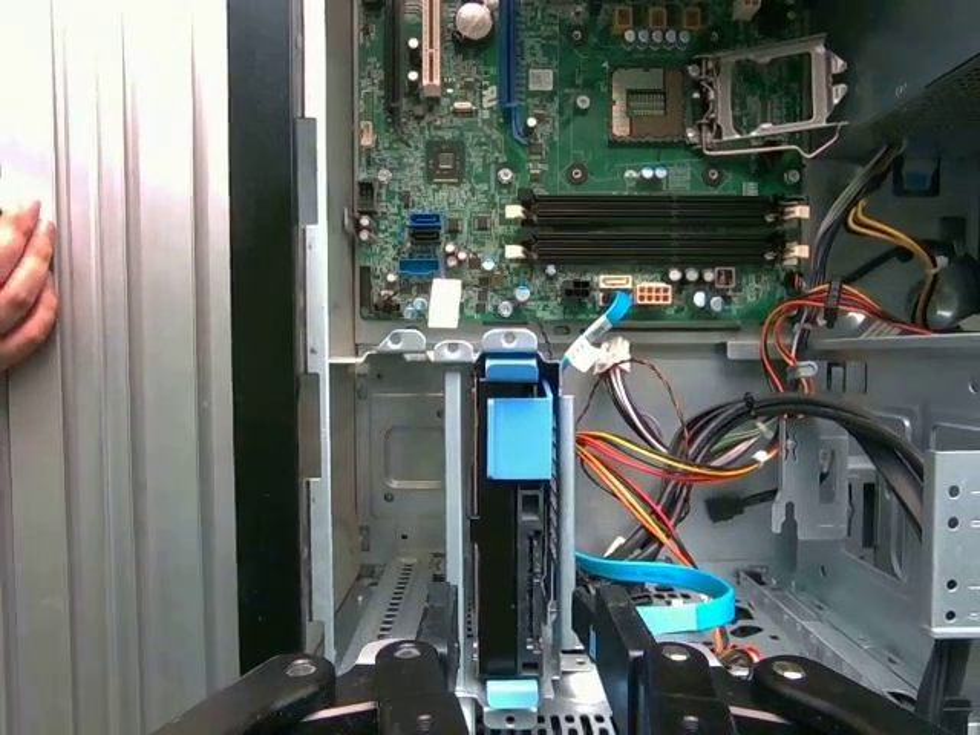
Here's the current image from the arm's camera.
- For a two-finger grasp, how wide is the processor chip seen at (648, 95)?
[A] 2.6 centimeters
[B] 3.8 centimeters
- B
